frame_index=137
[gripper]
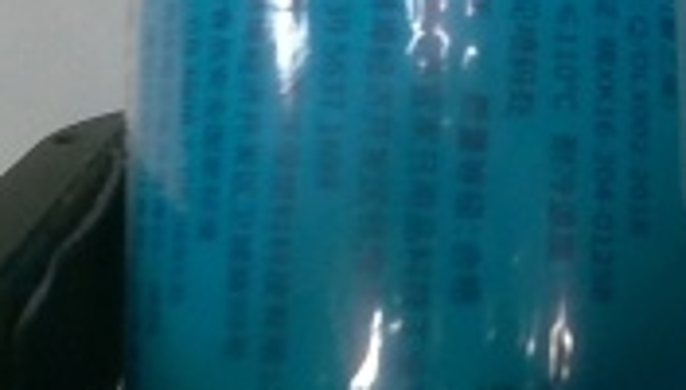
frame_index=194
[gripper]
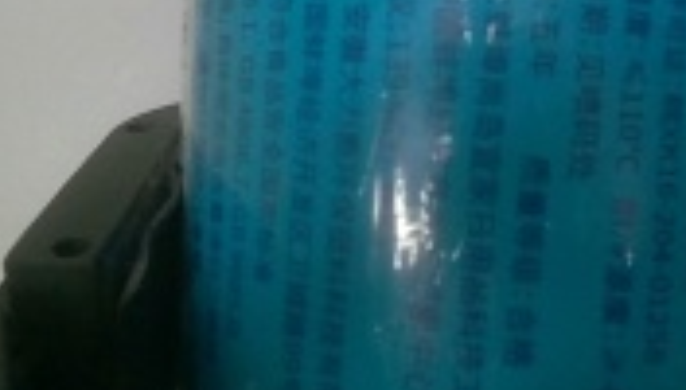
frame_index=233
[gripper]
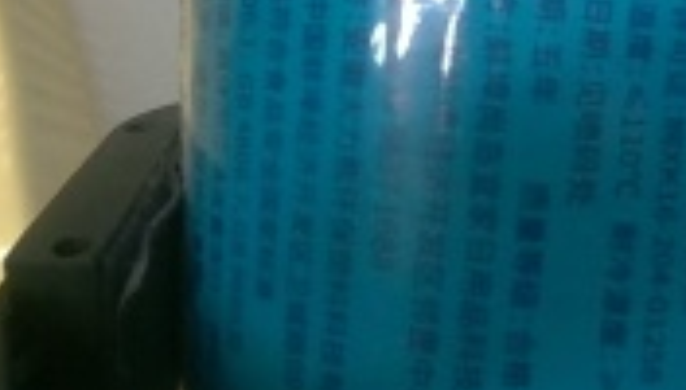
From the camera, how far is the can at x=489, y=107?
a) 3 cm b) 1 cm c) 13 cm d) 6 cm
d

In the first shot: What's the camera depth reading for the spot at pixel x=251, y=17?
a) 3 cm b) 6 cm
b

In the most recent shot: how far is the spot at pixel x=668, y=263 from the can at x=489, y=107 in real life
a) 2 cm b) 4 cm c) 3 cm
a

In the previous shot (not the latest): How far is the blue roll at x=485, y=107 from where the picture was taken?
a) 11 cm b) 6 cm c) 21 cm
b

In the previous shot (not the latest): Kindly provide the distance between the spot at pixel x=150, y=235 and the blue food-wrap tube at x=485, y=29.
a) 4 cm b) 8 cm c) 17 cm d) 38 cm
a

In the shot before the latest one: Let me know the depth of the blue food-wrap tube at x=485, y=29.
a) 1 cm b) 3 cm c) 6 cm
c

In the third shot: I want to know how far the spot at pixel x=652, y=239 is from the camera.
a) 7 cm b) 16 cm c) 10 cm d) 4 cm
a

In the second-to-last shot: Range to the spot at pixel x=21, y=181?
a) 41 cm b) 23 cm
b

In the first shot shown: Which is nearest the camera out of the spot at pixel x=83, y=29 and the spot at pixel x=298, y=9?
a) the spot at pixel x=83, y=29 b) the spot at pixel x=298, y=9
b

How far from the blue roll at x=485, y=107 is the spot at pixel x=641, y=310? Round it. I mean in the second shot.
2 cm

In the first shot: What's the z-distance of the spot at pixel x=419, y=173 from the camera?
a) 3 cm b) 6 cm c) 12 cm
b

